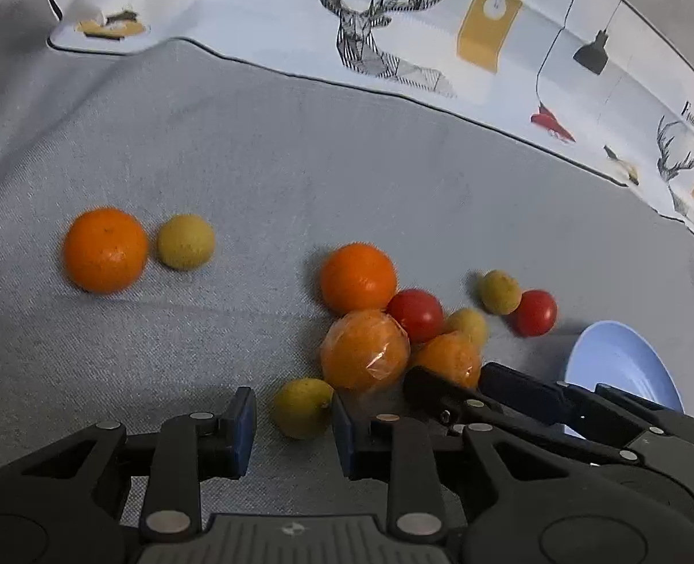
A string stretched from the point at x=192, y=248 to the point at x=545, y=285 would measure twenty-six centimetres.
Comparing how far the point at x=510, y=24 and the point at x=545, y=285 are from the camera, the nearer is the point at x=545, y=285.
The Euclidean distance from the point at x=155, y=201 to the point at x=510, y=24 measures forty-six centimetres.
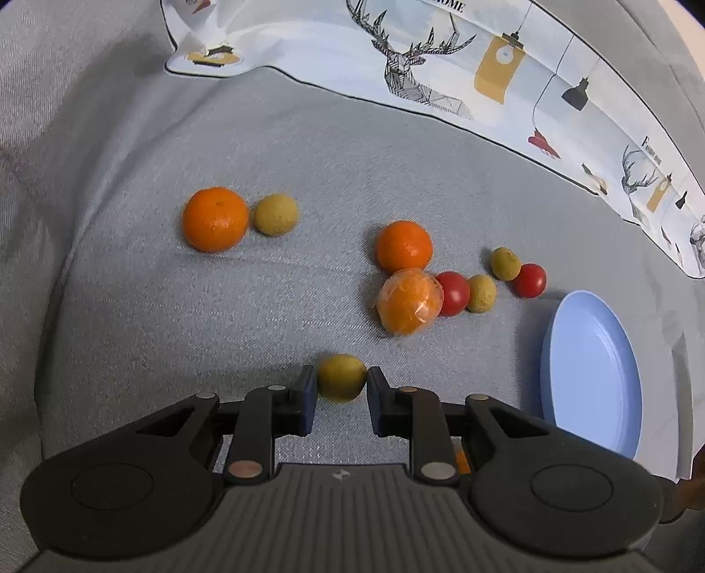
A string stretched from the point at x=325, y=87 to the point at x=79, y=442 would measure thirty-six centimetres.
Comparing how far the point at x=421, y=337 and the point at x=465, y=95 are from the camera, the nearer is the point at x=421, y=337.
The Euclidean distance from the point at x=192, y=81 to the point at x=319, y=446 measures thirty-three centimetres.
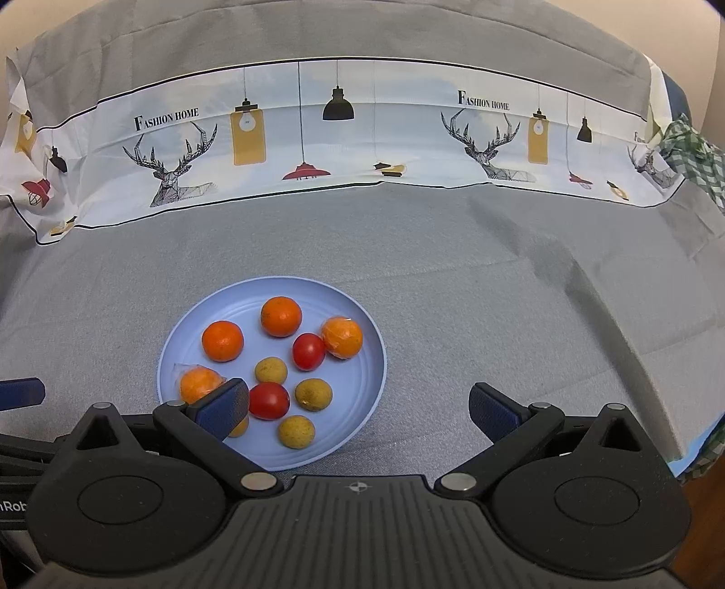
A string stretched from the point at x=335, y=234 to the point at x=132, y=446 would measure forty centimetres.
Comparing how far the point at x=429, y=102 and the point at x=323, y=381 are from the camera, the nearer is the point at x=323, y=381.
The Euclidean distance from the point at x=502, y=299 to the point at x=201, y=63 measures sixty-three centimetres.
